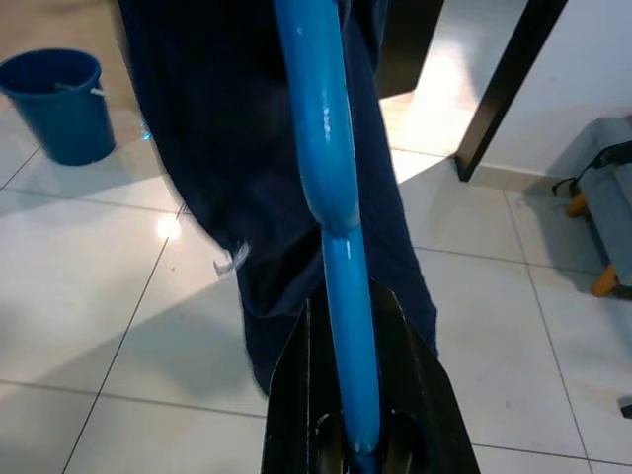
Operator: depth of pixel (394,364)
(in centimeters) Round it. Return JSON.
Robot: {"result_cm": 7}
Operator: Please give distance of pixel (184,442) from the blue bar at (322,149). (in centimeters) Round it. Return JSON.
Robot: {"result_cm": 94}
